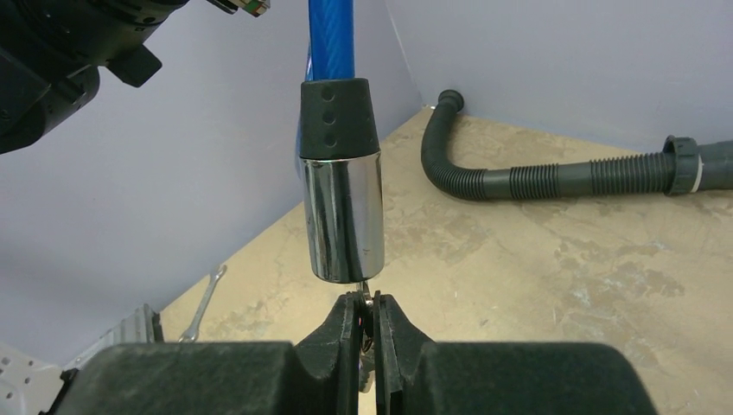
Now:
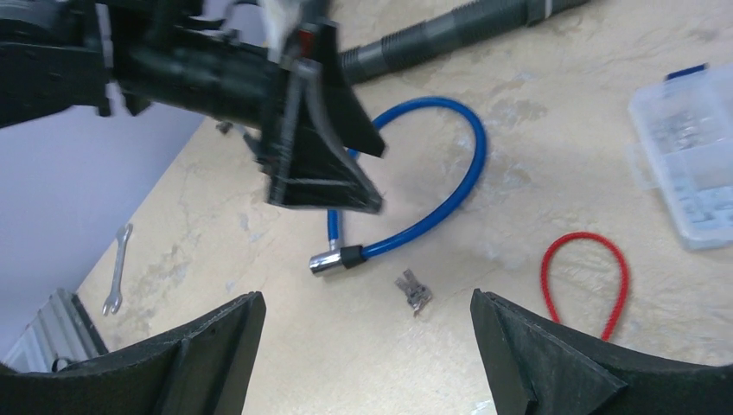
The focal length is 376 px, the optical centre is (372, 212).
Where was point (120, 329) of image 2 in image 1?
hidden
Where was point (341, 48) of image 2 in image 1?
[463, 163]
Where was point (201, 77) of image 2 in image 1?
moved
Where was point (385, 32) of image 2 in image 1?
[512, 161]
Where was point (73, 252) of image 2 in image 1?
[170, 275]
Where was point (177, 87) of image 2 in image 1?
moved
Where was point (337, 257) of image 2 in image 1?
hidden
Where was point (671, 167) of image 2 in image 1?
out of view
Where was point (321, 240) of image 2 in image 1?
hidden
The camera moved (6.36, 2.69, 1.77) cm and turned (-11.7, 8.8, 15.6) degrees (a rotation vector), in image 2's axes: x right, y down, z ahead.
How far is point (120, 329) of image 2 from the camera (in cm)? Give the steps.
Same point in image 1: hidden, so can't triangulate
Depth by eye: about 55.0 cm
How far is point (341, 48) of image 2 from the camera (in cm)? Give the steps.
Same point in image 1: (463, 163)
Lens distortion: small
Corrected for the turn = (463, 163) rotated by (11.7, -8.8, -15.6) degrees = (380, 68)
Disparity in x = 380 - 341 = 39 px
Pixels from centre = 380 - 372 = 8 px
Depth = (focal length * move right - pixels from centre * move ahead) / disparity = (376 * 6.36 - 8 * 1.77) / 39 = (2391.36 - 14.16) / 39 = 2377.2 / 39 = 61.0 cm
